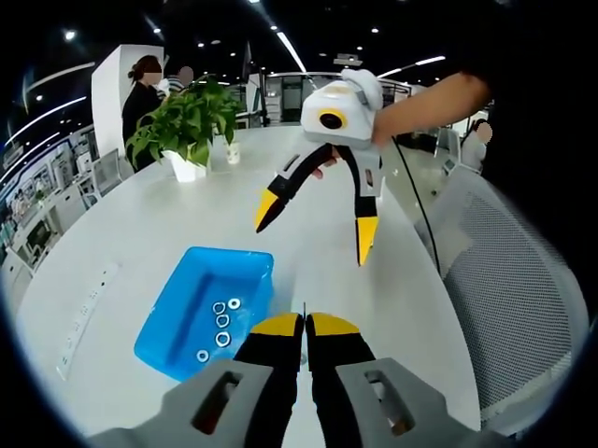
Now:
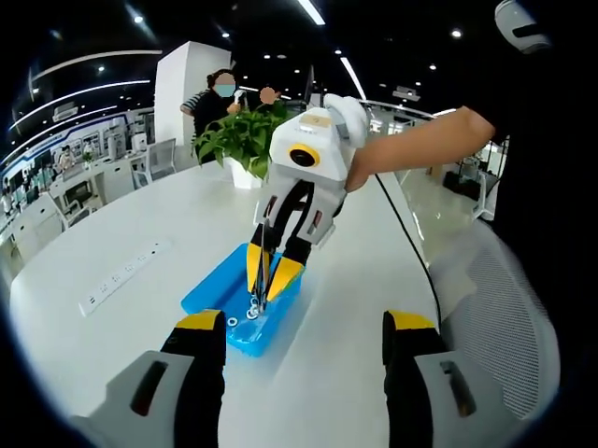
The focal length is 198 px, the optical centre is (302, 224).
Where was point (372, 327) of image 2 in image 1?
[374, 314]
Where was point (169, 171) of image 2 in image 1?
[117, 183]
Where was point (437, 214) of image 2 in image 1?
[395, 171]
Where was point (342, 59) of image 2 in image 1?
[279, 34]
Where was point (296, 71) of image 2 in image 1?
[232, 54]
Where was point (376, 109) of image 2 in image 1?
[317, 79]
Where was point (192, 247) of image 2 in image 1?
[140, 264]
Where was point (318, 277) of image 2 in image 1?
[291, 267]
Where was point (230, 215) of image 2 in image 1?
[176, 214]
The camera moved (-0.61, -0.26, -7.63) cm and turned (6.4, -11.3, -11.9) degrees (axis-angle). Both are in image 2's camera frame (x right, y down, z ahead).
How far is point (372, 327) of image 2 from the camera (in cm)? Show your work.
In image 1: (374, 314)
Lens distortion: too large to triangulate
Estimated depth ≈ 25.6 cm
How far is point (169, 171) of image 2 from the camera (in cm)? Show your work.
In image 1: (117, 183)
Lens distortion: too large to triangulate
Estimated depth ≈ 204.2 cm
